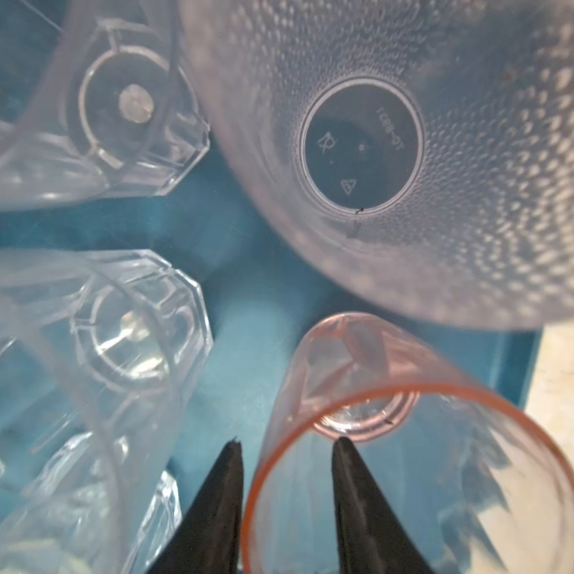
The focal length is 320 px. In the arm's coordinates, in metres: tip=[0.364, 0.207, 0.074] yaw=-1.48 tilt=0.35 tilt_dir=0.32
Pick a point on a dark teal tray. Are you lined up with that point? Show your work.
Dark teal tray: pixel (269, 295)
Where the gripper would land: (292, 375)
Error right in the picture ≈ -0.010 m
Error up in the picture ≈ 0.035 m
Picture right, in the arm's axes = (cos(yaw), sin(yaw)) = (cos(-1.48), sin(-1.48)) = (0.091, -0.996)
Picture up, in the arm's axes = (-sin(yaw), cos(yaw)) = (0.996, 0.091)
Move = error right × picture right + error up × picture up = -0.010 × (0.091, -0.996) + 0.035 × (0.996, 0.091) = (0.034, 0.013) m
New position = tip + move = (0.364, 0.207) + (0.034, 0.013) = (0.398, 0.220) m
Distance to move = √(0.034² + 0.013²) = 0.036 m
Lined up (within 0.02 m)? 0.036 ≥ 0.02, so no
